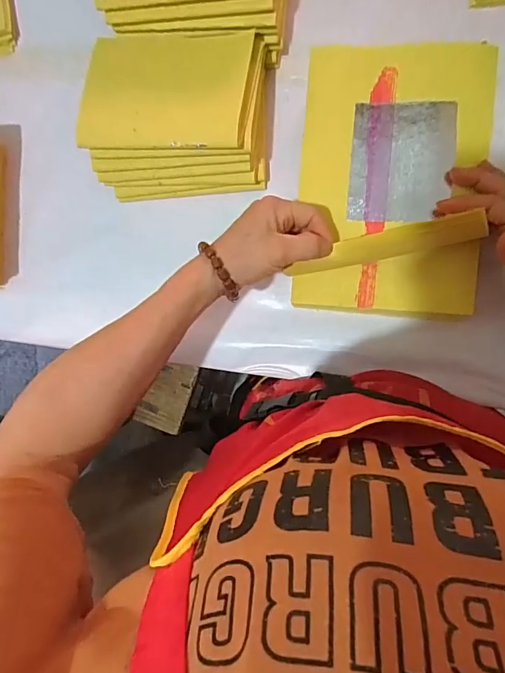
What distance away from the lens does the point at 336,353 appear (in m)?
0.440

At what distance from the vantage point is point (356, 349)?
1.429 ft

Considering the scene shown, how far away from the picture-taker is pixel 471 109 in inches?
14.42

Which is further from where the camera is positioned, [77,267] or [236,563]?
[77,267]

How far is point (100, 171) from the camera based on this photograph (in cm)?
43.3

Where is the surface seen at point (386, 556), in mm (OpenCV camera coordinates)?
(45, 74, 145)

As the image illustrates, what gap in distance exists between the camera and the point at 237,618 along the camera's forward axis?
5.51 inches

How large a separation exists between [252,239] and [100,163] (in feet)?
0.662

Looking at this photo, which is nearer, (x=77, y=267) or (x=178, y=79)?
(x=178, y=79)

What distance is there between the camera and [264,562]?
149mm

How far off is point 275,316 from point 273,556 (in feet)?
1.042

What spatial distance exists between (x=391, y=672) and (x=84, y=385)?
23.8 centimetres

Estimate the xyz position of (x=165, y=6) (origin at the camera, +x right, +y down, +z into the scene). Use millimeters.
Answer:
(-80, -305, 396)

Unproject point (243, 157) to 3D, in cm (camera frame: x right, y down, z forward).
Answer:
(-0.8, -16.5, 39.7)

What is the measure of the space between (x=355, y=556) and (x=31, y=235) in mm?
490

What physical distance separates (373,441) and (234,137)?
0.286m

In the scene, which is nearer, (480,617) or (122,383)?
(480,617)

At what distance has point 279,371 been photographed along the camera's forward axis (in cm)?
45.2

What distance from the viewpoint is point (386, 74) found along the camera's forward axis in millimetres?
378

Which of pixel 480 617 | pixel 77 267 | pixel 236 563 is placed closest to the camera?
pixel 480 617

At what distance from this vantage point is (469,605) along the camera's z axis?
134 millimetres

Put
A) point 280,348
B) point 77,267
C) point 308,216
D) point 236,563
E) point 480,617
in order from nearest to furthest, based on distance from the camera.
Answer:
point 480,617 < point 236,563 < point 308,216 < point 280,348 < point 77,267

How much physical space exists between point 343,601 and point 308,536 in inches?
0.86
